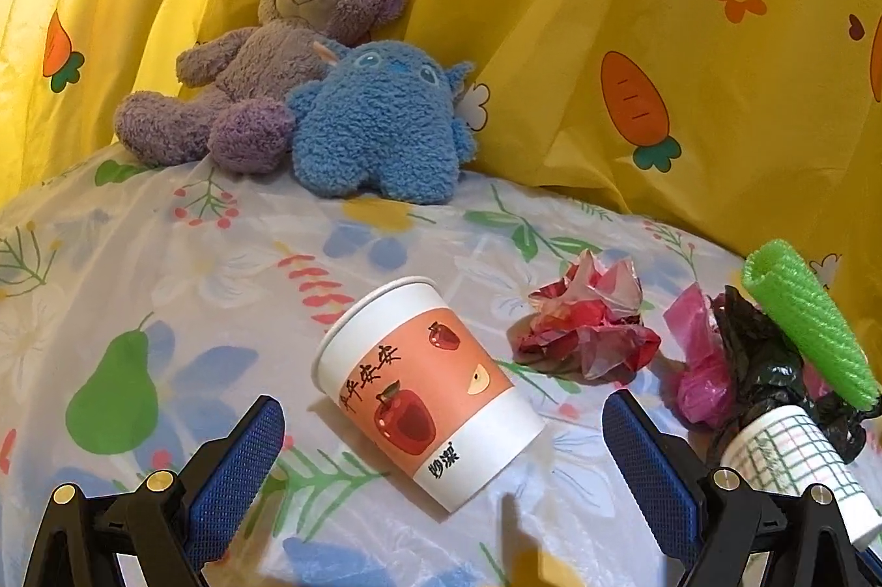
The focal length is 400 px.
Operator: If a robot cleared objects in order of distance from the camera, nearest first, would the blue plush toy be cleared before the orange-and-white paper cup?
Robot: no
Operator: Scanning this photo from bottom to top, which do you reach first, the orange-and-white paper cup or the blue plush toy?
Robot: the orange-and-white paper cup
